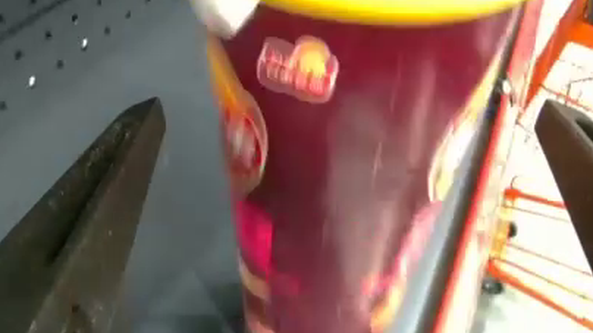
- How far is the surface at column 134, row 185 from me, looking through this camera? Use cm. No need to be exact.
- Depth: 11 cm.
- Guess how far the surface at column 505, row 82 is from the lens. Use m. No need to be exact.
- Roughly 0.38 m from the viewpoint.
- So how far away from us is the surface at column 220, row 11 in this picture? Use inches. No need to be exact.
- Around 3 in.
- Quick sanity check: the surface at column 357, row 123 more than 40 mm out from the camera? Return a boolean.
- True
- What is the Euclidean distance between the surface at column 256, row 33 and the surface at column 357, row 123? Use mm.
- I get 23 mm.
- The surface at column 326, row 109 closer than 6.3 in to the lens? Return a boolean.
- True
